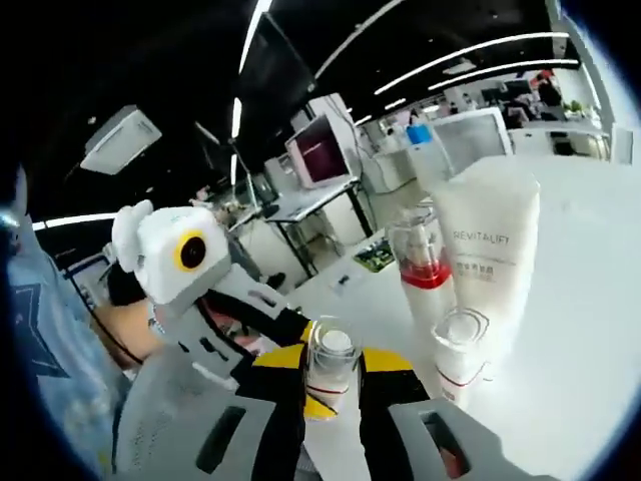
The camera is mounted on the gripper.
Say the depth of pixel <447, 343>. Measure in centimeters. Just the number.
9.3
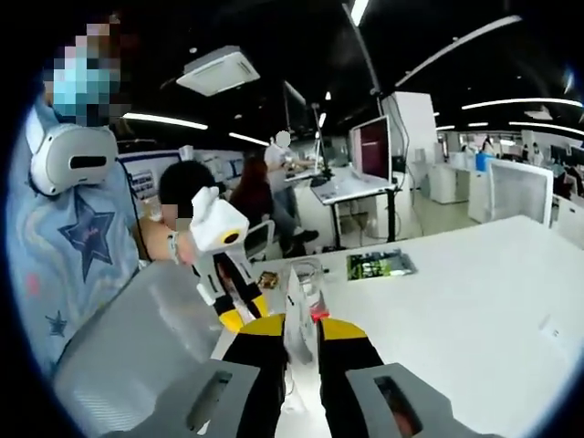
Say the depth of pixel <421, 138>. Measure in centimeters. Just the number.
320.8
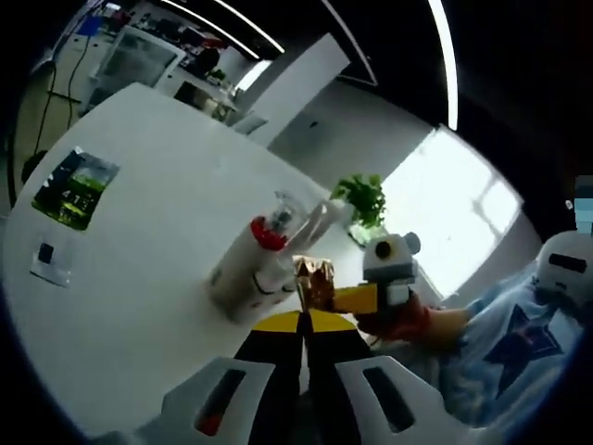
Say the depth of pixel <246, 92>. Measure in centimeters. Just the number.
259.7
